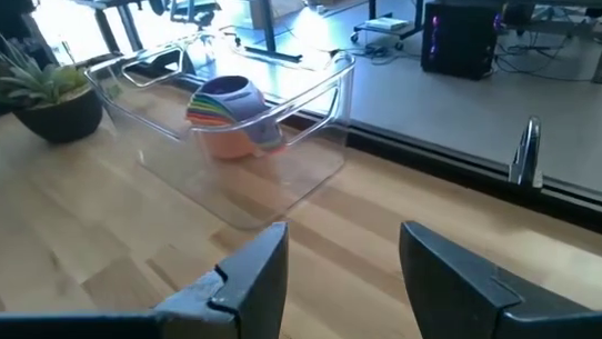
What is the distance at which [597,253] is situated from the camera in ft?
0.83

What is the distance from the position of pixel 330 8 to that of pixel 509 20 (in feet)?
9.23

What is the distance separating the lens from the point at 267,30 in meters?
3.71

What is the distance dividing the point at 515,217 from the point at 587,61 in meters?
3.29

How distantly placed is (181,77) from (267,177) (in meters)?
0.35

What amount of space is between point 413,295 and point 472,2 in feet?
9.85

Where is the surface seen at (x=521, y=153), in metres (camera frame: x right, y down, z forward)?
(0.192, -0.014, 0.306)

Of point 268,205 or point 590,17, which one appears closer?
point 268,205

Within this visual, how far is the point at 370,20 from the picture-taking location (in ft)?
12.30

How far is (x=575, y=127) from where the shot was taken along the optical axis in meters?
2.00

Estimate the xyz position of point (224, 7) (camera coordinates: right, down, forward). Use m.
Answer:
(-0.999, -2.136, 4.803)

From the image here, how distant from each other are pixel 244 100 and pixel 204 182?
96 mm

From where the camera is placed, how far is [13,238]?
0.34 metres

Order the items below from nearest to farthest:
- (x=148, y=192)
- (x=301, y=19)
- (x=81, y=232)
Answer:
(x=81, y=232), (x=148, y=192), (x=301, y=19)

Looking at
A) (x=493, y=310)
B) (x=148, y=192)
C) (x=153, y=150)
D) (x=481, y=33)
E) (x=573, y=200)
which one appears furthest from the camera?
(x=481, y=33)

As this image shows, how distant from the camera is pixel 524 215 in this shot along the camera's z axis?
0.29 m

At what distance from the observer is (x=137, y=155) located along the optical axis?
1.457 feet

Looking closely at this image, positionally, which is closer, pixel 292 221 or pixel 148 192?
pixel 292 221

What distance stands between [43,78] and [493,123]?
2.25 meters

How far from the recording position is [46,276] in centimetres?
29.6

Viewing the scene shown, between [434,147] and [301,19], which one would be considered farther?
[301,19]

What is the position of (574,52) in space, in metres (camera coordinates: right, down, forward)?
(2.252, -0.960, 2.875)

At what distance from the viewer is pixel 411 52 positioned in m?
3.31
